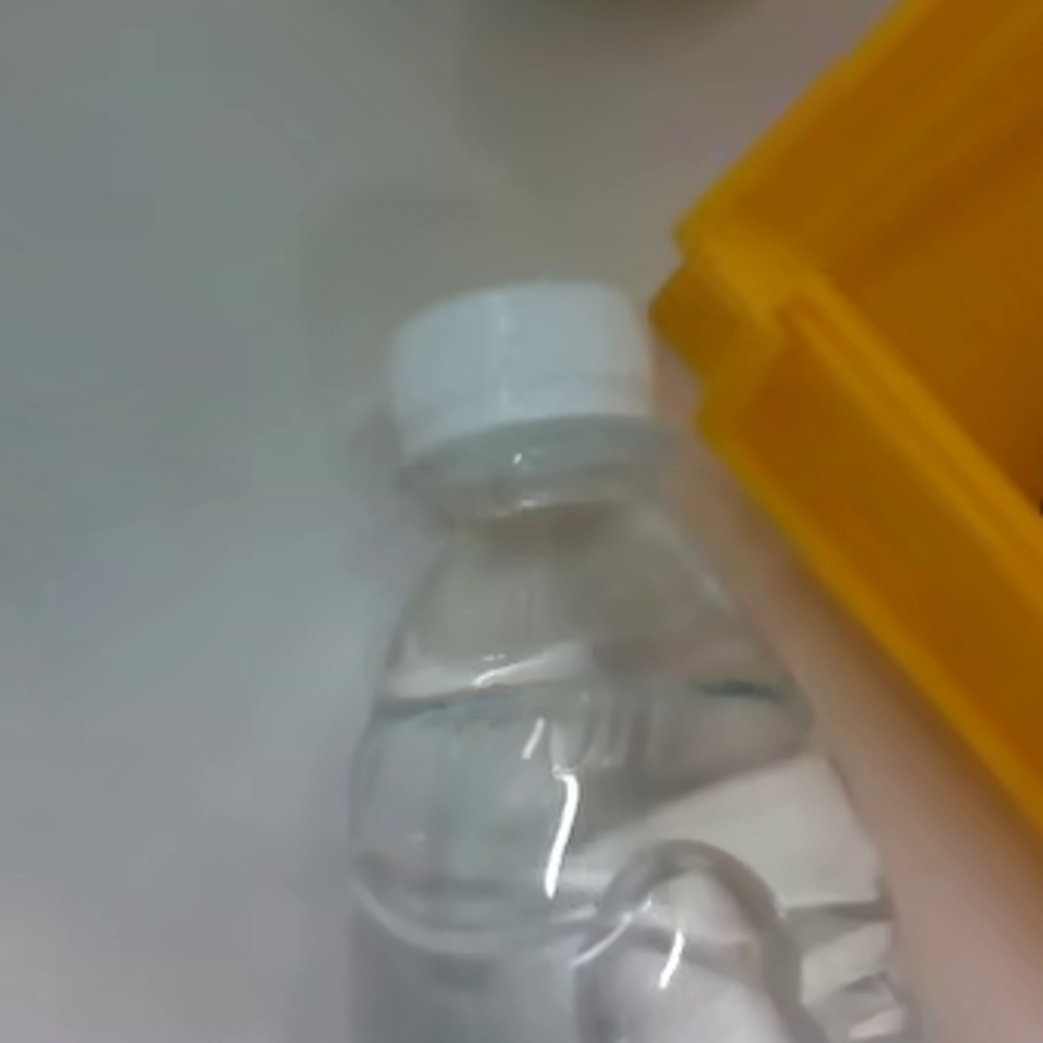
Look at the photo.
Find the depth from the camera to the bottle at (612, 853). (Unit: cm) Approximately 20.1 centimetres.
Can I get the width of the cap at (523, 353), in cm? About 1.6 centimetres across.
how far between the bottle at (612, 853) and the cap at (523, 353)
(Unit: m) Estimated: 0.056 metres.
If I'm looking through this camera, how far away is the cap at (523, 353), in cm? Roughly 21.7 centimetres.
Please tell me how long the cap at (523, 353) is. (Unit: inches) 1.2 inches or so.
